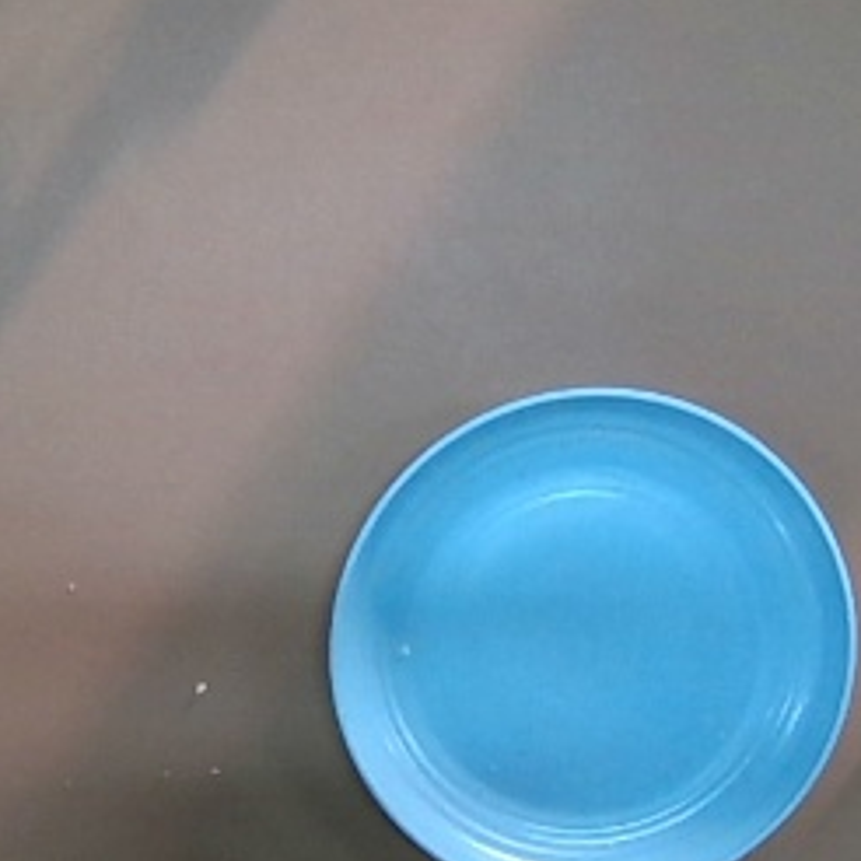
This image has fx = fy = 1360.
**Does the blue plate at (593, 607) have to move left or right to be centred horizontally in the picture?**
left

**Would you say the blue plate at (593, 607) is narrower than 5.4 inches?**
no

